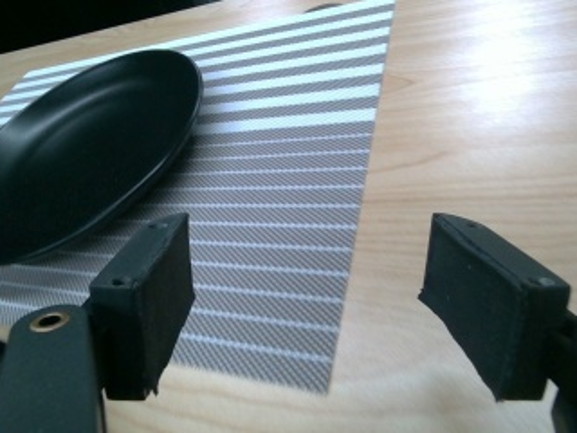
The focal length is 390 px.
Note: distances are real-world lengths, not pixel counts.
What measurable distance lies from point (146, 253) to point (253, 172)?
0.160 m

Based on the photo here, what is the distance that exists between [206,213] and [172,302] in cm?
14.4

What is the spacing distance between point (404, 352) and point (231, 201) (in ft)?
0.408

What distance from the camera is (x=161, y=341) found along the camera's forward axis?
0.079m

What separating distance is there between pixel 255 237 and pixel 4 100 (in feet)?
1.395

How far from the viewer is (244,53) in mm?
329

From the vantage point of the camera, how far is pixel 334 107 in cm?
24.9

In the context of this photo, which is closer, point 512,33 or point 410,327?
point 410,327

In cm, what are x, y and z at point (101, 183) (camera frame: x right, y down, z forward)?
(-13.0, -2.3, 26.8)

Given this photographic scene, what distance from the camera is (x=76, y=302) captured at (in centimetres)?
21.5

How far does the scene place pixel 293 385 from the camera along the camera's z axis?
15.4 centimetres

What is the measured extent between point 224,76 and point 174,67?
1.59 inches

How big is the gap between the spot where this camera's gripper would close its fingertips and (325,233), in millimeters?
81

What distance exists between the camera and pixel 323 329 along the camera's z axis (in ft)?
0.537

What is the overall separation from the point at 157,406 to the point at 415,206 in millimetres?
146

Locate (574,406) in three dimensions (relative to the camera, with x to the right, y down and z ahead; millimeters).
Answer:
(47, 31, 65)

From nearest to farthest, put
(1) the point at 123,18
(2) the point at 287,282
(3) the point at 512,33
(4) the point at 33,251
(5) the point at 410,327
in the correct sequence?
1. (5) the point at 410,327
2. (2) the point at 287,282
3. (4) the point at 33,251
4. (3) the point at 512,33
5. (1) the point at 123,18

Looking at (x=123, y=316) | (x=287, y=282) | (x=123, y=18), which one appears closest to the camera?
(x=123, y=316)

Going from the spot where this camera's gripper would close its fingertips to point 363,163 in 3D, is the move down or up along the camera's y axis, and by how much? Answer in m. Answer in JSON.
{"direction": "up", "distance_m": 0.035}

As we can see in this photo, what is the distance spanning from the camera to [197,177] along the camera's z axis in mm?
248

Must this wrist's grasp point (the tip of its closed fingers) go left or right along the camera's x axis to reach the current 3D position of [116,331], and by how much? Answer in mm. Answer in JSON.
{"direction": "left", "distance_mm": 37}

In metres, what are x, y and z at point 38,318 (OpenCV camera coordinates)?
(-0.043, 0.018, 0.066)

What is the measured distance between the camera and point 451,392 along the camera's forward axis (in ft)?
0.447

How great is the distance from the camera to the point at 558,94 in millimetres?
200

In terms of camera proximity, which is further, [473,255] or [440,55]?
[440,55]

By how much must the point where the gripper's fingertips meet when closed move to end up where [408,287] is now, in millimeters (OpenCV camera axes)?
(44, 23, 51)
